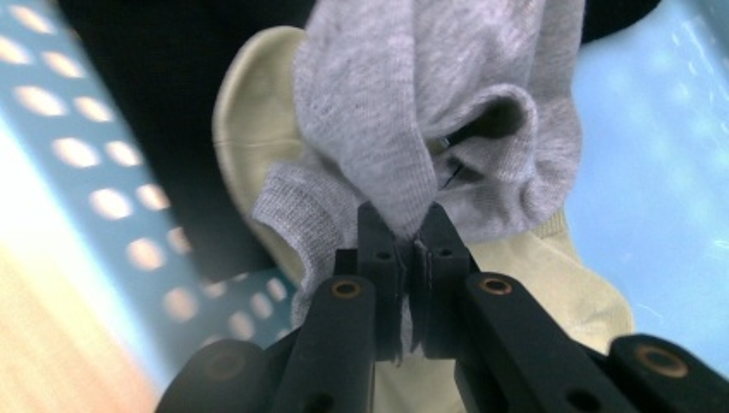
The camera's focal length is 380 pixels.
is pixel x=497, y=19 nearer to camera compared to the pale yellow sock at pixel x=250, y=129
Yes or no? Yes
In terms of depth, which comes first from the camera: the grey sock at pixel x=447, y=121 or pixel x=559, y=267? I'd say the grey sock at pixel x=447, y=121.
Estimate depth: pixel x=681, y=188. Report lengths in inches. 5.8 inches, roughly.
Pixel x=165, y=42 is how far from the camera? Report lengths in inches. About 5.1 inches from the camera.
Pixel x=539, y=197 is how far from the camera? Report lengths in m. Approximately 0.106 metres.
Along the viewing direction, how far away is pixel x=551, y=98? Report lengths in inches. Depth: 5.1 inches.
